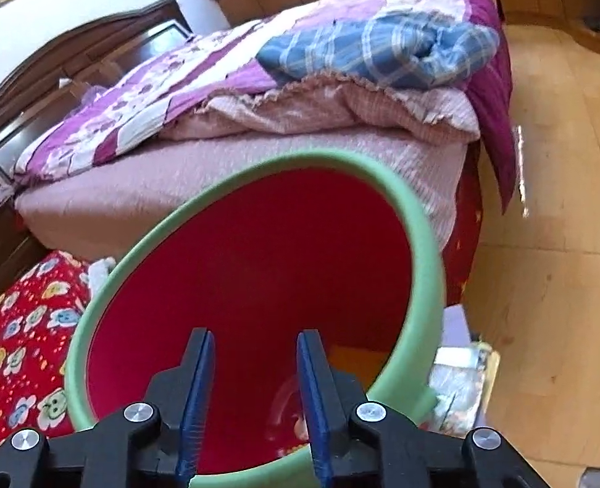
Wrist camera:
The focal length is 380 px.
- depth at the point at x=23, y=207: 1.4 m
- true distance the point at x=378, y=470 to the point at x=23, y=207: 1.9 m
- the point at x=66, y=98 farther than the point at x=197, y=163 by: 1.1 m
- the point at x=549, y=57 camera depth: 1.5 m
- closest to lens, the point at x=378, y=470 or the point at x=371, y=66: the point at x=378, y=470
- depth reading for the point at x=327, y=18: 1.2 m
